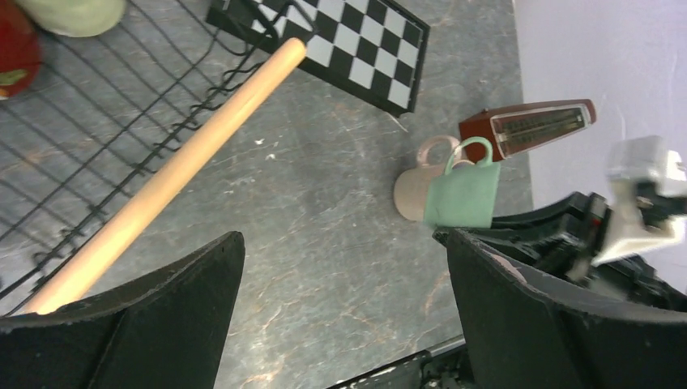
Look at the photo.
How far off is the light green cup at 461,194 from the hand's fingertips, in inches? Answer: 7.7 inches
